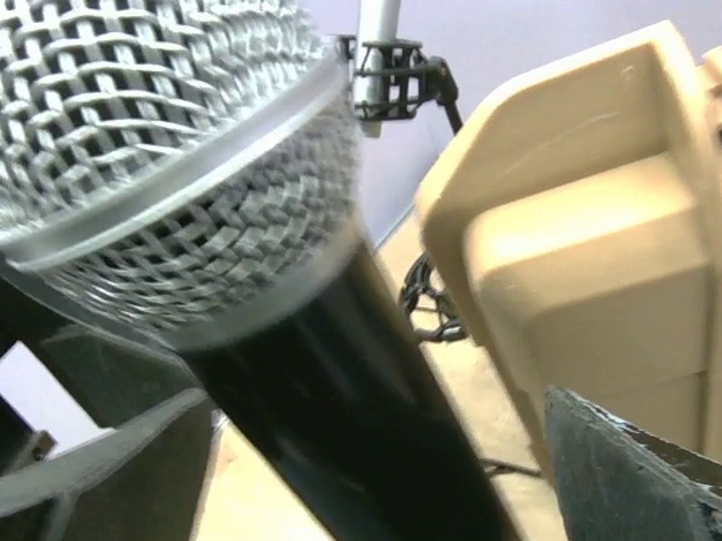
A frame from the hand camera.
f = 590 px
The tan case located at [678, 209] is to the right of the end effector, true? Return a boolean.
True
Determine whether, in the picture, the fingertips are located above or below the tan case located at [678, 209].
In the picture, the fingertips are below the tan case located at [678, 209].
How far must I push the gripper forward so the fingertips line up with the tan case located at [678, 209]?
Along the gripper's pointing direction, the tan case located at [678, 209] lies ahead of the fingertips by 2.7 cm.
